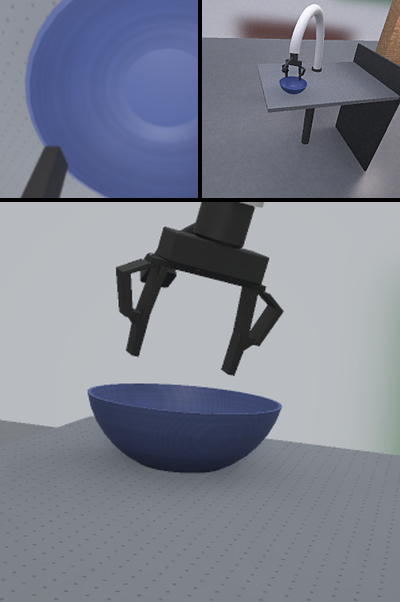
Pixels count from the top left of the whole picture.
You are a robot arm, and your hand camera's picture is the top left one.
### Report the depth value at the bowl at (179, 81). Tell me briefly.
About 0.17 metres.

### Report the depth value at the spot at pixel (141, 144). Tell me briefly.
About 0.21 metres.

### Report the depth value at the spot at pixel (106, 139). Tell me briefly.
About 0.20 metres.

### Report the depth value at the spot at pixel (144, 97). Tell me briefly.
About 0.19 metres.

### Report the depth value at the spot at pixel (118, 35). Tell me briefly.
About 0.16 metres.

